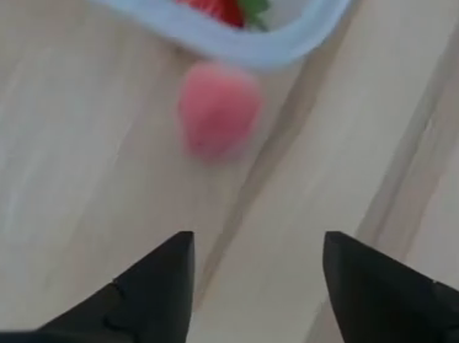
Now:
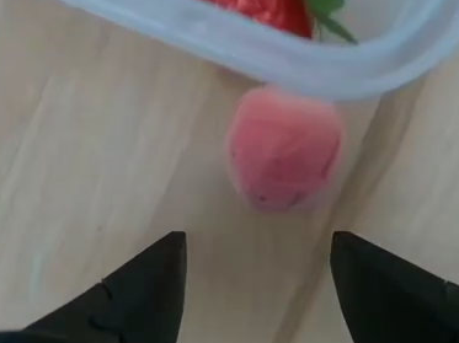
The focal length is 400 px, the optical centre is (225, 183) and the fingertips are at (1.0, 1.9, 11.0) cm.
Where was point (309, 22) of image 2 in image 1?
[240, 17]
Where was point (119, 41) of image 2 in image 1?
[92, 19]
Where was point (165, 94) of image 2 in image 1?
[125, 63]
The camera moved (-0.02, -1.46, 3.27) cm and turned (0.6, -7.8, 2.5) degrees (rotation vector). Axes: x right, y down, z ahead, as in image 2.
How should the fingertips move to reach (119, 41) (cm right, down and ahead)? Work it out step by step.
Match in image 1: (92, 19)
Lens distortion: small, but the point shifts too little to triangulate reliably
Depth by eye ≈ 11.9 cm
Right of the camera = (x - centre x) × depth / focal length = (119 - 225) × 11.9 / 400 = -3.2 cm
Down from the camera = (y - centre y) × depth / focal length = (41 - 183) × 11.9 / 400 = -4.2 cm
Offset = (right, down, depth) - fingertips = (-3.2, -4.2, 11.9) - (1.0, 1.9, 11.0) = (-4.2, -6.1, 0.9) cm
If I closed now, would that point be between the fingertips? no
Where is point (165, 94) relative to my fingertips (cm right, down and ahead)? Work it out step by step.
Match in image 1: (125, 63)
Lens distortion: small
With the camera's turn undone = (125, 63) rotated by (-0.6, 7.8, -2.5) degrees = (177, 74)
Disparity in y = 74 - 94 = -20 px
Pixels from centre = 74 - 183 = -109 px
Depth = (focal length × move down - pixels from centre × move ahead) / disparity = (400 × (-1.46) - (-109) × 3.27) / (-20) = (-584 - (-356.43)) / (-20) = -227.57 / (-20) = 11.4 cm
Right of the camera = (x - centre x) × depth / focal length = (165 - 225) × 11.4 / 400 = -1.7 cm
Down from the camera = (y - centre y) × depth / focal length = (94 - 183) × 11.4 / 400 = -2.5 cm
Offset = (right, down, depth) - fingertips = (-1.7, -2.5, 11.4) - (1.0, 1.9, 11.0) = (-2.7, -4.4, 0.4) cm
If I closed now, would that point be between the fingertips? no
